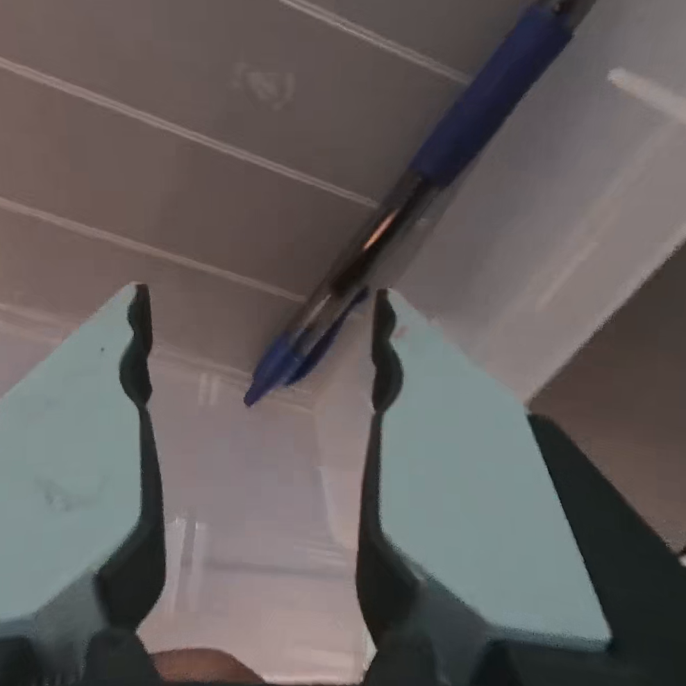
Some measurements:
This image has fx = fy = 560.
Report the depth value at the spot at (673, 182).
10.4 cm.
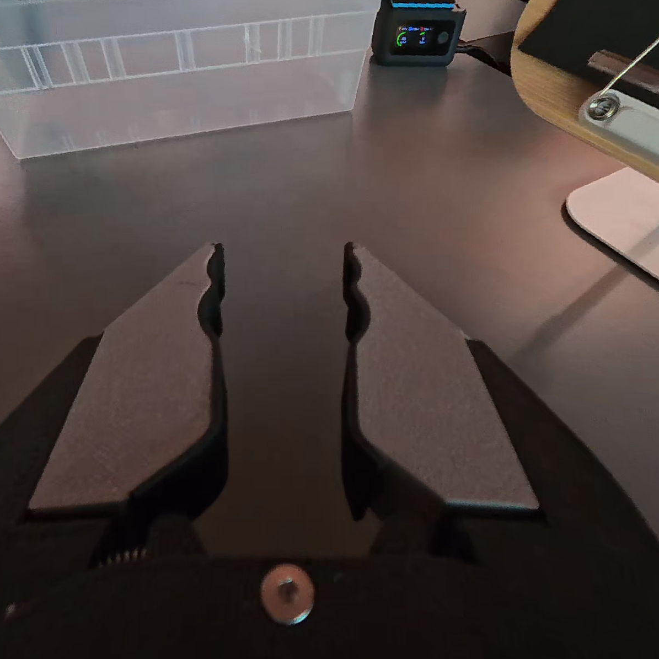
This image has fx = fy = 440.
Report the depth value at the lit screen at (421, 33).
39.1 cm.
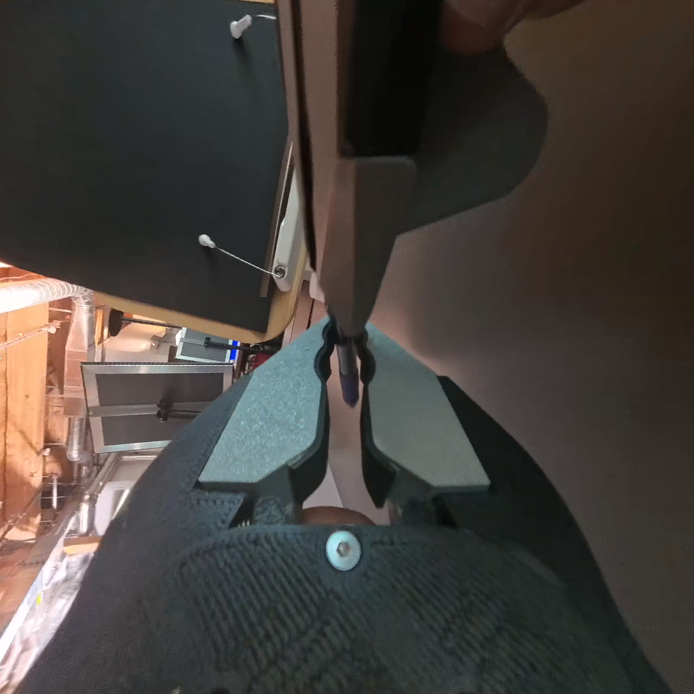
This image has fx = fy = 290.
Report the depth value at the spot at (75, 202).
31.2 cm.
